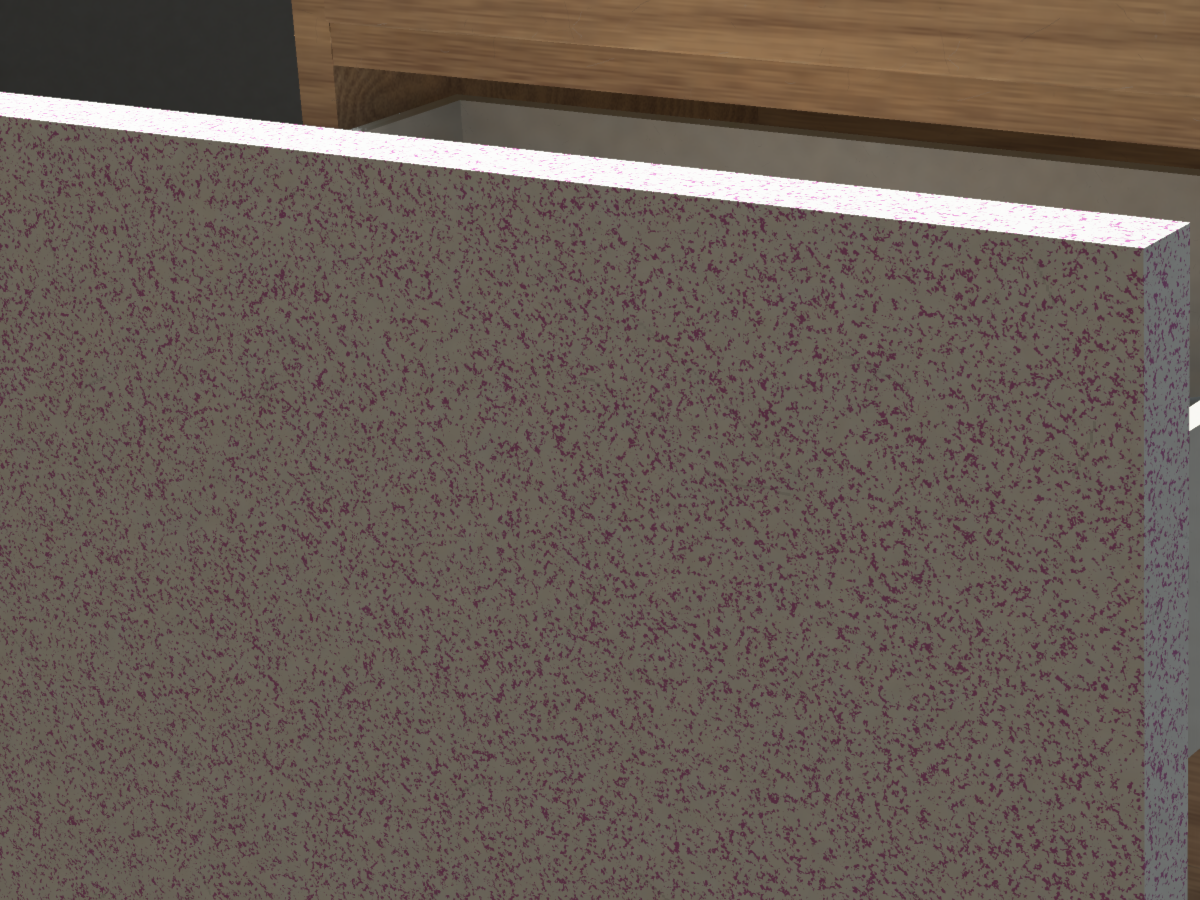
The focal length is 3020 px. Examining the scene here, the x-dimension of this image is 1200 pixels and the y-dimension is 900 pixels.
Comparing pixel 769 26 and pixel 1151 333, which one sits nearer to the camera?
pixel 1151 333

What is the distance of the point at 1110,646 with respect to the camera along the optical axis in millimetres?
595

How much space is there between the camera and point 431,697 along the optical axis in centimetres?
71.1

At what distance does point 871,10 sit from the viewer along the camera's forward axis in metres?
0.96

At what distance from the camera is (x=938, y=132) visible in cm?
130.4

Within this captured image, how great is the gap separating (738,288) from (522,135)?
0.53 metres

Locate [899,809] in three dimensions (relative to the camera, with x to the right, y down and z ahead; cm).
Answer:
(6.3, 7.6, 63.8)

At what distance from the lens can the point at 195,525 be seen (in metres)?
0.74

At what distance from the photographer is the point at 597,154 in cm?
112.2

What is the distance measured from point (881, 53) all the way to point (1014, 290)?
0.39 metres

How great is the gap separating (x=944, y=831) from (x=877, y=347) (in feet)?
0.35

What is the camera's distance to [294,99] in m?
4.49

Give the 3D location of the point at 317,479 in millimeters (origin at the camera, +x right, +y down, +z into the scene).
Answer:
(-67, 7, 711)

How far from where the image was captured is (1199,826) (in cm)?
97.9

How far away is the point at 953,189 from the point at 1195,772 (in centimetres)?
21.5

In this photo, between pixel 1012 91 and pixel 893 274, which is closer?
pixel 893 274

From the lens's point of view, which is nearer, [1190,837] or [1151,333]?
[1151,333]

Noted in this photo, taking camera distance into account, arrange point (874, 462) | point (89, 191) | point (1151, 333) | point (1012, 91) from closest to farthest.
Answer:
point (1151, 333)
point (874, 462)
point (89, 191)
point (1012, 91)

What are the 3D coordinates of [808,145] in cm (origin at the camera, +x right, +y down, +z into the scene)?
(7.4, -10.7, 106.4)

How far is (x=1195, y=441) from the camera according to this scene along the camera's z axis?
0.75 meters

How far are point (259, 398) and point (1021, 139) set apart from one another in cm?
63.4

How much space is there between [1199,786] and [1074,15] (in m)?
0.25

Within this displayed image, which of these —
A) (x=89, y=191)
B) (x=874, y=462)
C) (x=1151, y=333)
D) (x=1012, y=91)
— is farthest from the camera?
(x=1012, y=91)
